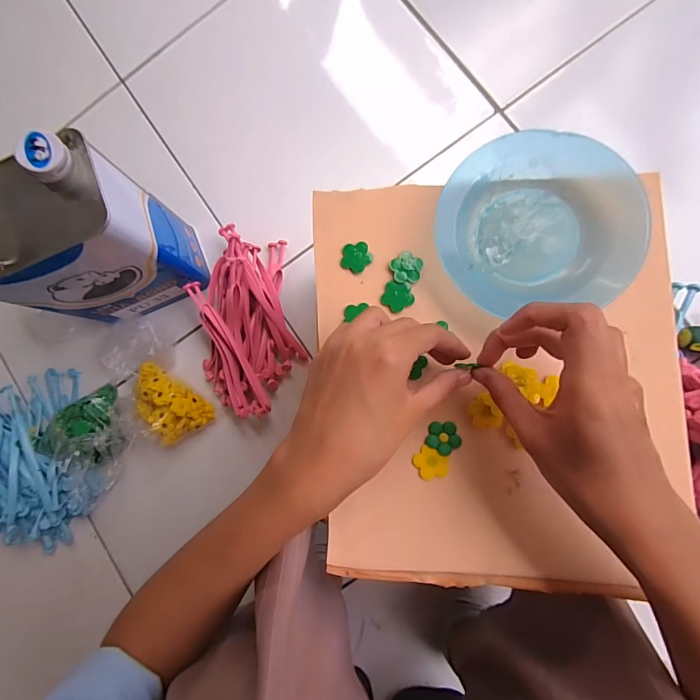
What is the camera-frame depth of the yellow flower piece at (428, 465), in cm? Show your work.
Opposite edges: (411, 462), (448, 462)
Real size across the view ≈ 2.6 cm
Apparent size = 448 − 411 = 37 px
Focal length ≈ 400 px
Distance = focal length × real size / apparent size = 400 × 2.6 / 37 = 28.1 cm
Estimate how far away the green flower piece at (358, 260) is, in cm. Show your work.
Opposite edges: (340, 259), (373, 259)
Real size across the view ≈ 2.5 cm
Apparent size = 373 − 340 = 33 px
Distance = focal length × real size / apparent size = 400 × 2.5 / 33 = 30.3 cm
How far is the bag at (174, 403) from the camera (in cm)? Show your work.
Opposite edges: (141, 365), (204, 428)
Real size across the view ≈ 12.0 cm
Apparent size = √((204 − 141)² + (428 − 365)²) = 89 px
Distance = focal length × real size / apparent size = 400 × 12.0 / 89 = 53.9 cm
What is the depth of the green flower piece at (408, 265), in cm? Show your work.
Opposite edges: (388, 267), (423, 267)
Real size across the view ≈ 2.5 cm
Apparent size = 423 − 388 = 35 px
Distance = focal length × real size / apparent size = 400 × 2.5 / 35 = 28.6 cm
